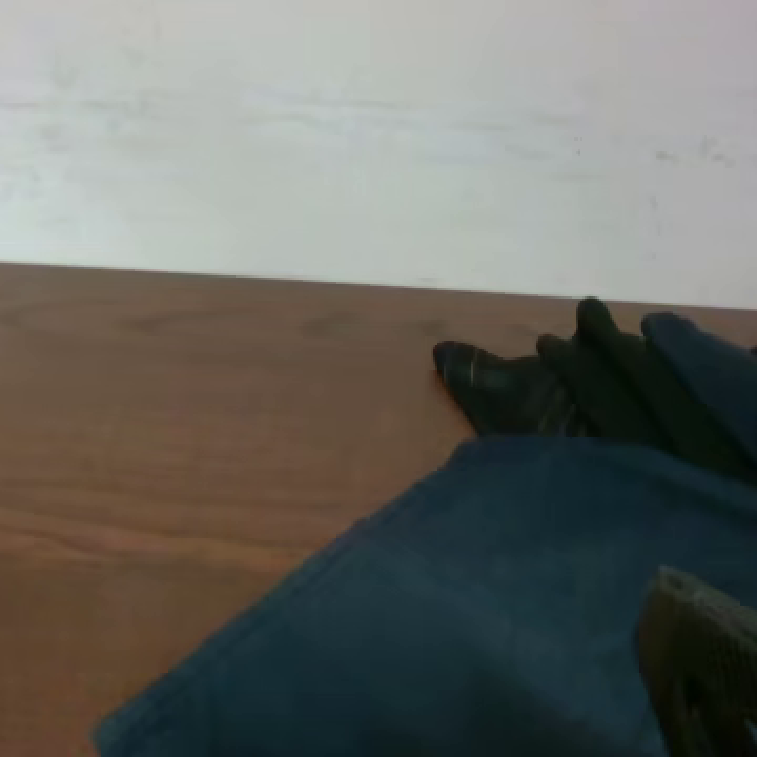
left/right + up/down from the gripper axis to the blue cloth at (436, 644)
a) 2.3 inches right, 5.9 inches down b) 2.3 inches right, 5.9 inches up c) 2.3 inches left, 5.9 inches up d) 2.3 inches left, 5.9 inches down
a

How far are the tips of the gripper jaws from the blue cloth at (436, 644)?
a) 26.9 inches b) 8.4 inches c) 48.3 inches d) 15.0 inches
b

